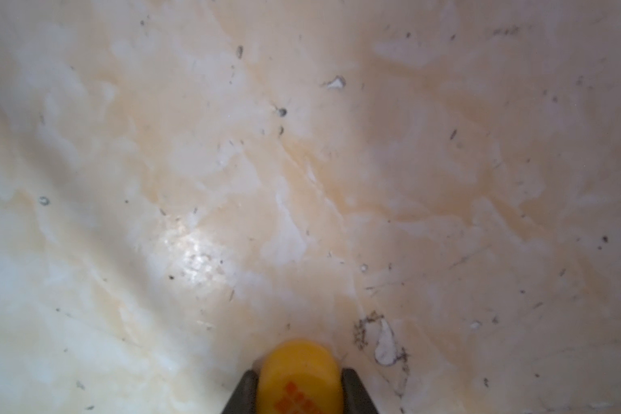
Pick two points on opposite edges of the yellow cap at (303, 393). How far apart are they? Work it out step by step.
True size ≈ 2.6 cm
Edges: (257, 393), (342, 393)
Size in the image = 342 − 257 = 85 px
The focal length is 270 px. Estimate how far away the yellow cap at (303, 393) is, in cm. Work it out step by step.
Depth = focal length × true size / size in the image = 270 × 2.6 / 85 = 8.3 cm
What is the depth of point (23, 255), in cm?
8.8
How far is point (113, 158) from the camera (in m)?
0.084
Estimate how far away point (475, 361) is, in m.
0.100
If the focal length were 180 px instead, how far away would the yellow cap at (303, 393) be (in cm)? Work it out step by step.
Depth = focal length × true size / size in the image = 180 × 2.6 / 85 = 5.5 cm
